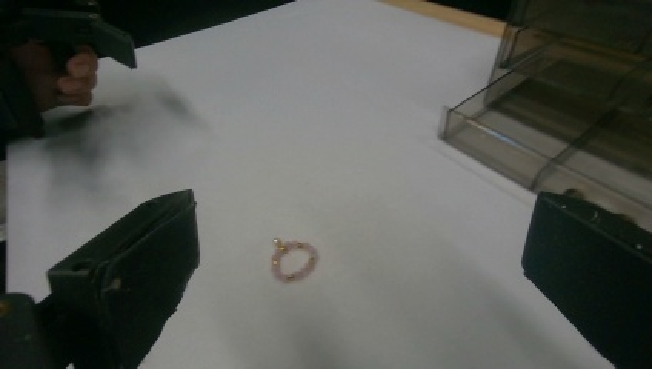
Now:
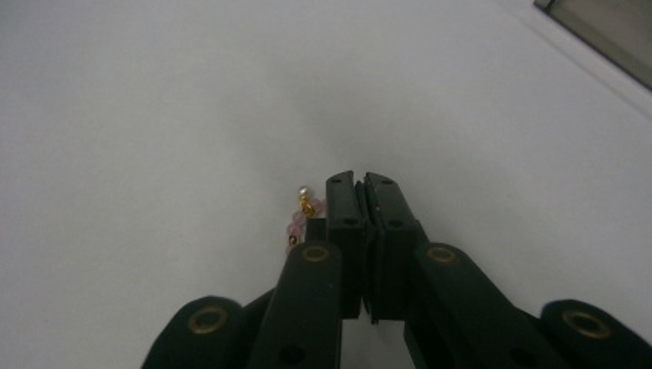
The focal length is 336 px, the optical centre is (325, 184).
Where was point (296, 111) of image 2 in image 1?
[294, 201]
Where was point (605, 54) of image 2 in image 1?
[480, 160]
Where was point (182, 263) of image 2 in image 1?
[225, 278]
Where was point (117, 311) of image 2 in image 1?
[189, 302]
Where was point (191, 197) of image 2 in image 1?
[233, 245]
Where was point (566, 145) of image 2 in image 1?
[454, 210]
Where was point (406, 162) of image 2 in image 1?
[355, 223]
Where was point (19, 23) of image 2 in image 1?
[155, 167]
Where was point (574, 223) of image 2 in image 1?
[457, 252]
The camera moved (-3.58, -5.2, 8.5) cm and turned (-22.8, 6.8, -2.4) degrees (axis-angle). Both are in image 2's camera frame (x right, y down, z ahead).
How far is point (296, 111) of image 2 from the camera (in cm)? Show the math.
Same point in image 1: (294, 201)
Lens distortion: small
With the camera's turn undone = (294, 201) rotated by (22.8, -6.8, 2.4) degrees = (252, 59)
Shift in y = 59 - 111 = -52 px
Pixels from centre = 59 - 184 = -125 px
Depth = (focal length · move down - pixels from centre · move ahead) / shift = (336 · (-5.2) - (-125) · 8.5) / (-52) = (-1747.2 - (-1062.5)) / (-52) = -684.7 / (-52) = 13.2 cm
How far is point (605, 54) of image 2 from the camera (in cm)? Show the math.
Same point in image 1: (480, 160)
Lens distortion: small
With the camera's turn undone = (480, 160) rotated by (22.8, -6.8, 2.4) degrees = (451, 25)
Shift in x = 451 - 605 = -154 px
Pixels from centre = 451 - 325 = 126 px
Depth = (focal length · move right - pixels from centre · move ahead) / shift = (336 · (-3.58) - 126 · 8.5) / (-154) = (-1202.88 - 1071) / (-154) = -2273.88 / (-154) = 14.8 cm
